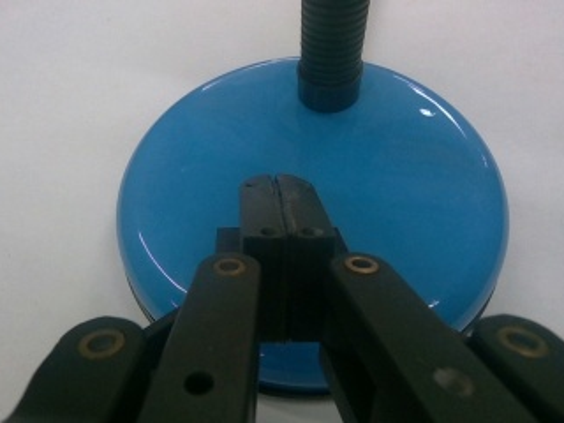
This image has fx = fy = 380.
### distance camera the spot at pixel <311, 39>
13.4 centimetres

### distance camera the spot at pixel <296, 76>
15.2 centimetres

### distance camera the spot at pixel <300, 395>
12.0 centimetres

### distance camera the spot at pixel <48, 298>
13.8 centimetres

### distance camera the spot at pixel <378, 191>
13.2 centimetres

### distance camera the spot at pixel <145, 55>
22.1 centimetres

